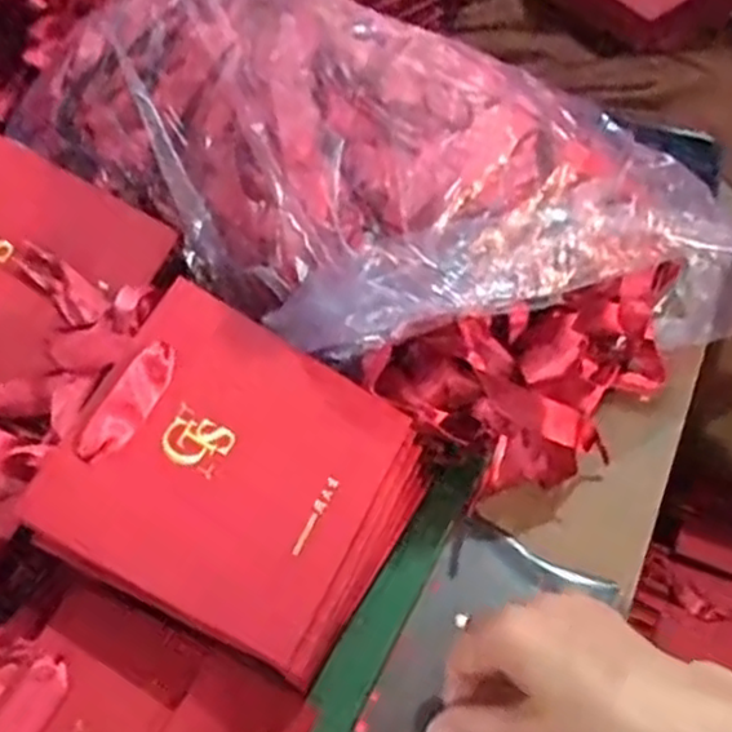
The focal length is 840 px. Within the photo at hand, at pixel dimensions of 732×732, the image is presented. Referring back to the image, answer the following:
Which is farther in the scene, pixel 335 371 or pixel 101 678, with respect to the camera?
pixel 335 371

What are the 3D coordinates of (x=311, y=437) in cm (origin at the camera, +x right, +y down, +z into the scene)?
(-2.7, 3.6, 41.9)

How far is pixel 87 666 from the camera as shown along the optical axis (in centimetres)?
38.9

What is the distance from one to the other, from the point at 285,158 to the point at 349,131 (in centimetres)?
3.9

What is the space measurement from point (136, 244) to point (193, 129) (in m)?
0.078

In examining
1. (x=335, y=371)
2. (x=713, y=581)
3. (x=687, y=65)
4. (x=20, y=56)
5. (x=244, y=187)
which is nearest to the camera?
(x=335, y=371)

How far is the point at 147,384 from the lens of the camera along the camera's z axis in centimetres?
39.8

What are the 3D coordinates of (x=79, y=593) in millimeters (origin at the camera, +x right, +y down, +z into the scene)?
(-137, 108, 396)

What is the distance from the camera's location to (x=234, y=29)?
20.20 inches

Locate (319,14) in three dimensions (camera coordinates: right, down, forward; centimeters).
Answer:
(-2.7, -20.6, 50.7)

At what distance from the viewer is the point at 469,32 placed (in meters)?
0.763

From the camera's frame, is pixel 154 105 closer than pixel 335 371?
No

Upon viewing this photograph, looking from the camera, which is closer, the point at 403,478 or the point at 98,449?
the point at 98,449

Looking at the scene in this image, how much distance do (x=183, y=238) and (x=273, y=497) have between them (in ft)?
0.618

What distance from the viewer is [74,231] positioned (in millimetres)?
486

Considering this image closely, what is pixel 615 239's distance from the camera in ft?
1.416

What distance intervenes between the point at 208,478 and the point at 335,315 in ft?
0.334

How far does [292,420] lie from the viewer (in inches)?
16.46

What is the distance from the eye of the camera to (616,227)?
432 mm

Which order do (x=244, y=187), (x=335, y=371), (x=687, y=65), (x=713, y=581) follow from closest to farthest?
1. (x=335, y=371)
2. (x=244, y=187)
3. (x=687, y=65)
4. (x=713, y=581)

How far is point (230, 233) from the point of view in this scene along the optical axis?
1.617 feet

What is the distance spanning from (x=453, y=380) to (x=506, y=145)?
0.425 feet

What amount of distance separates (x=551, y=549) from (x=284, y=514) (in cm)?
17.6
